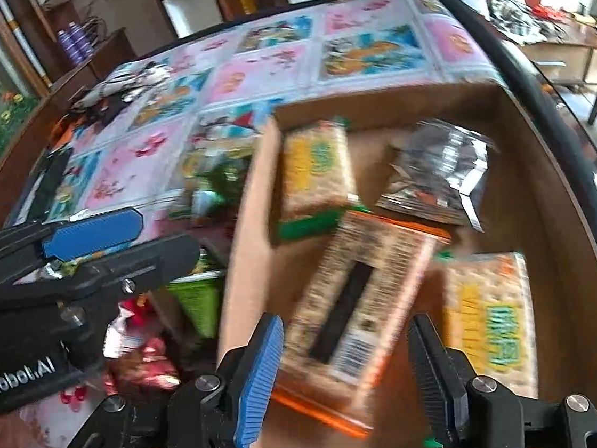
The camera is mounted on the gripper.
(1) False or true: from the camera, it is false that the green-ended cracker pack near 316,182 is left of the silver pouch?
Solution: false
(2) Which way should the silver pouch be pushed to move it toward the middle of the photo, left or right?
Solution: left
(3) Would lifting the box near 551,208 straight up in the picture leave it on the right side of the image?
Solution: yes
(4) Which of the orange-ended pack near 359,320 or the silver pouch leaves more empty space between itself and the top of the image?
Solution: the orange-ended pack
